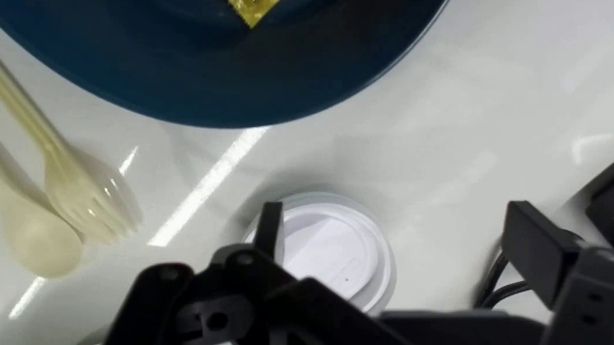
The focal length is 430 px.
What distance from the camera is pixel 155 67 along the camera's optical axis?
0.570ft

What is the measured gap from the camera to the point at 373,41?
16.8 cm

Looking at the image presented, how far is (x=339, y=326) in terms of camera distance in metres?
0.084

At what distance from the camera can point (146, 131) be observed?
0.232 meters

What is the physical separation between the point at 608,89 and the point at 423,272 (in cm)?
17.0

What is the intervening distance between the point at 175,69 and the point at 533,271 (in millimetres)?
155

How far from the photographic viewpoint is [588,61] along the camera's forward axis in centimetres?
24.8

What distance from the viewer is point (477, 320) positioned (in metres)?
0.094

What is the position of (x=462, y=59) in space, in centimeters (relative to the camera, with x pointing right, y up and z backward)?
(8.8, 6.4, -23.7)

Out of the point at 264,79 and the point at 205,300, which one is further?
the point at 264,79

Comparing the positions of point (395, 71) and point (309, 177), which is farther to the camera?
point (309, 177)

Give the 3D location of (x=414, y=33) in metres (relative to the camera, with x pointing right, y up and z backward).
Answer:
(0.040, 0.052, -0.156)

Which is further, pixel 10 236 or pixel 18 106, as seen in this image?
pixel 10 236

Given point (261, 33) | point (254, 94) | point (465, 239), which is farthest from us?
point (465, 239)

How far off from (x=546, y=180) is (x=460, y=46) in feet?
0.401

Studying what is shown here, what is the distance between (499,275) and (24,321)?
0.322 meters

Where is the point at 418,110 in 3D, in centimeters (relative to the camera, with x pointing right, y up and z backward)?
(6.6, 3.7, -24.9)

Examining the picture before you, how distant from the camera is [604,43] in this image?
243mm

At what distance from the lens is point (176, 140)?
9.33 inches

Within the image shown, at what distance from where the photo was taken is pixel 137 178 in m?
0.244

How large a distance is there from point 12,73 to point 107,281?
0.437 feet

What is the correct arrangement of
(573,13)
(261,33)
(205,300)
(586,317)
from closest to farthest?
(586,317), (205,300), (261,33), (573,13)

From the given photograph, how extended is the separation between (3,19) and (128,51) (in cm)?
4.4
